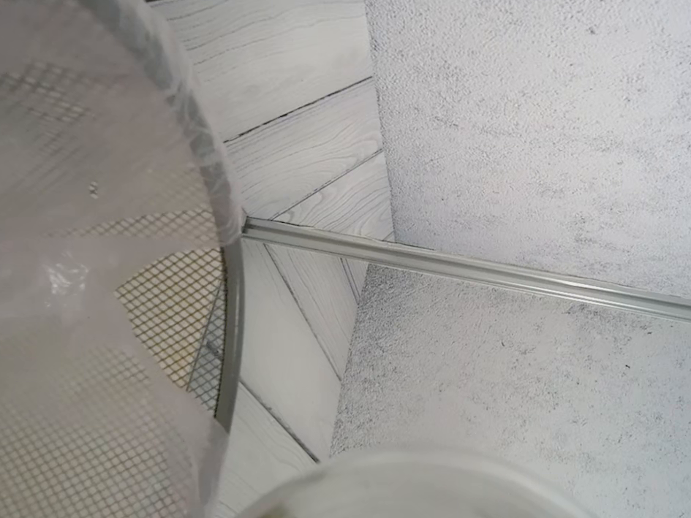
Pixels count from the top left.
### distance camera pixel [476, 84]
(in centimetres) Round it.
44 centimetres

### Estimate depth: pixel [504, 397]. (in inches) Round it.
30 inches

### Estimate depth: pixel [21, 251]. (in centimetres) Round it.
20 centimetres

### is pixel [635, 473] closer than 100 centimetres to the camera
yes

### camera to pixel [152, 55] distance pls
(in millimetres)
137 millimetres

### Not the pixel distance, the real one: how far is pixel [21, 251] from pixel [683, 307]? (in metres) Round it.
0.83 metres

